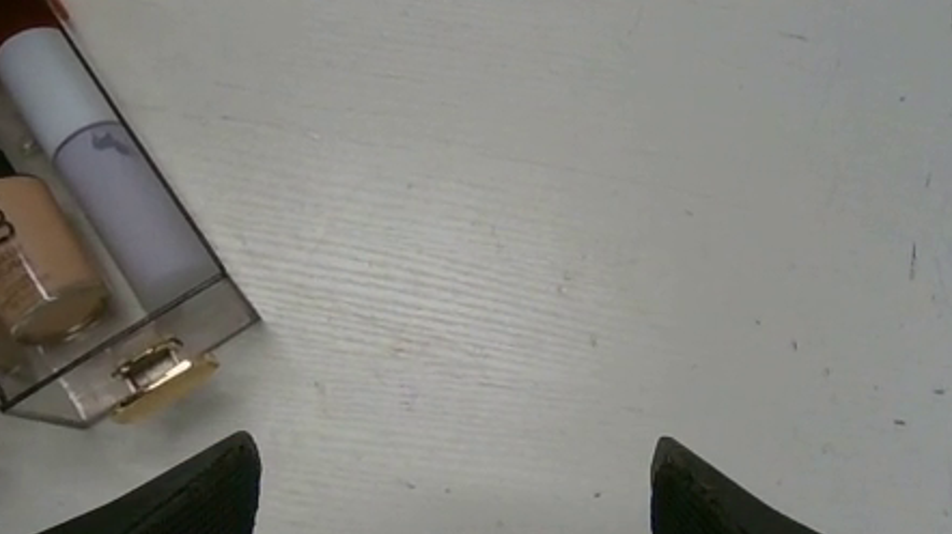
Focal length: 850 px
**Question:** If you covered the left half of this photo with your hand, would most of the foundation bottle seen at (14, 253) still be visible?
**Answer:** no

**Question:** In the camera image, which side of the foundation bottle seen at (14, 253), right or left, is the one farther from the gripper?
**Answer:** left

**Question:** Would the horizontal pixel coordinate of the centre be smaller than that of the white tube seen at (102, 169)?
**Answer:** no

